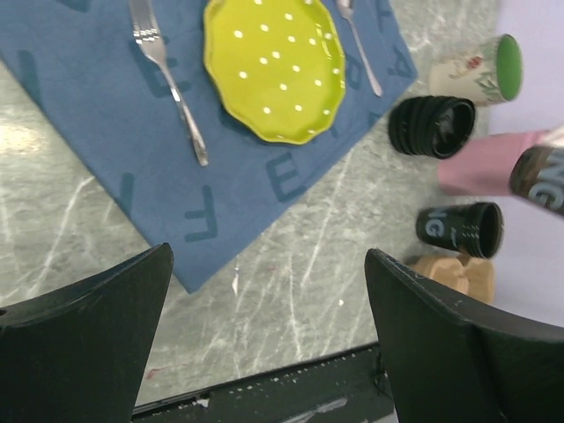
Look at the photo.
Q: Estimate the black cup at (x=469, y=229)'s real width, not how big it looks in the image. Measure in cm. Number only.
A: 7.2
Q: How long would a straight line from the pink tumbler at (x=478, y=171) to the black cup at (x=469, y=229) be, in cm? Number only.
A: 12.8
